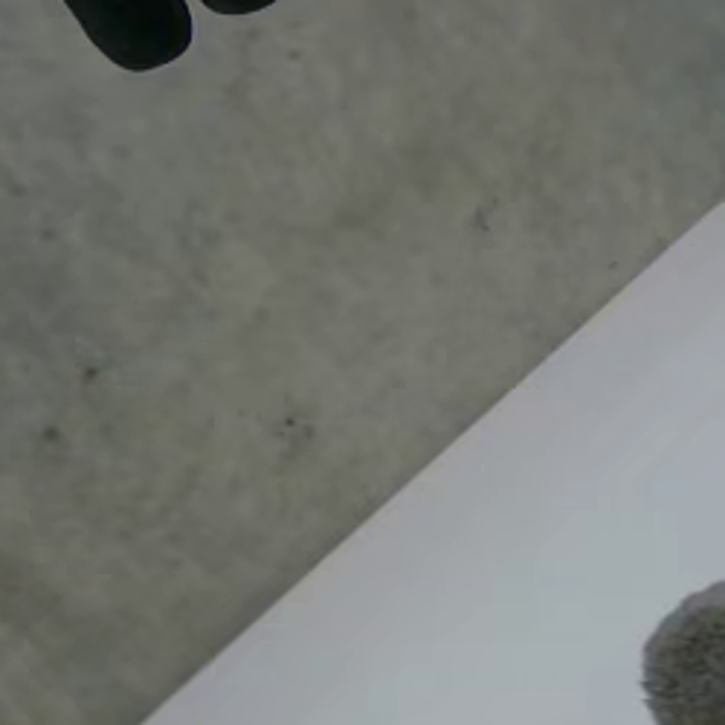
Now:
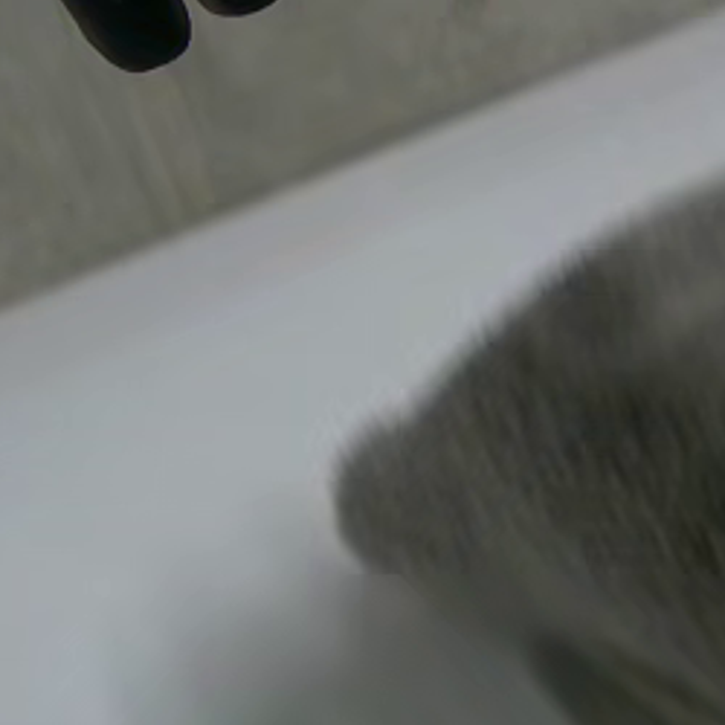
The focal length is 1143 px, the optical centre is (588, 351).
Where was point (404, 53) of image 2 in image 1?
[251, 516]
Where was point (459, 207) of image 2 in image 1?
[353, 686]
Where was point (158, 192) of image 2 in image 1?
out of view
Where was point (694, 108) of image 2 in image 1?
[551, 499]
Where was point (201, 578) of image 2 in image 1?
out of view
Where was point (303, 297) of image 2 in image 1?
out of view
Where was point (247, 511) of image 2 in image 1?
out of view
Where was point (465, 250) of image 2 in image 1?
out of view
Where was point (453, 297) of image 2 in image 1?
out of view
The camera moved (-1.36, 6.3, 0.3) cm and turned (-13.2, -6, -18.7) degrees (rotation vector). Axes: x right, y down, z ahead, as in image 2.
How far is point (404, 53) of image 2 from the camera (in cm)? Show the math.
In image 1: (251, 516)
Lens distortion: small
With the camera's turn undone = (251, 516) rotated by (13.2, 6, 18.7) degrees = (383, 160)
Parallax in y = 160 - 53 = 107 px
Pixels from centre = 160 - 351 = -191 px
Depth = (focal length × move down - pixels from centre × move ahead) / parallax = (1143 × 6.3 - (-191) × 0.3) / 107 = (7200.9 - (-57.3)) / 107 = 7258.2 / 107 = 67.8 cm
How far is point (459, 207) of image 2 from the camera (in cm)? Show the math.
In image 1: (353, 686)
Lens distortion: small
With the camera's turn undone = (353, 686) rotated by (13.2, 6, 18.7) degrees = (431, 346)
Parallax in y = 346 - 207 = 139 px
Pixels from centre = 346 - 351 = -5 px
Depth = (focal length × move down - pixels from centre × move ahead) / parallax = (1143 × 6.3 - (-5) × 0.3) / 139 = (7200.9 - (-1.5)) / 139 = 7202.4 / 139 = 51.8 cm
